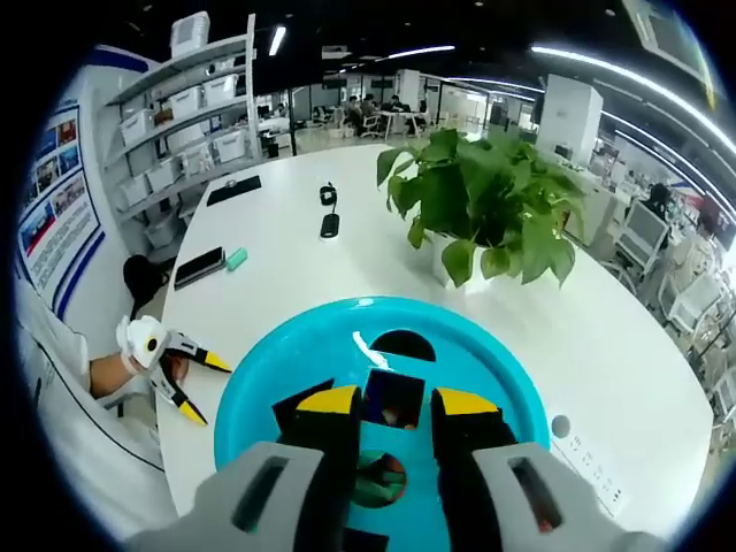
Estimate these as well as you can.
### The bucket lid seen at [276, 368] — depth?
Looks like 13.4 centimetres.

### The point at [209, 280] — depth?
Looks like 46.6 centimetres.

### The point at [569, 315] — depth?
Looks like 42.3 centimetres.

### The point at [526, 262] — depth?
Looks like 27.0 centimetres.

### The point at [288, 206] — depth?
Looks like 73.2 centimetres.

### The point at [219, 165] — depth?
Looks like 152.8 centimetres.

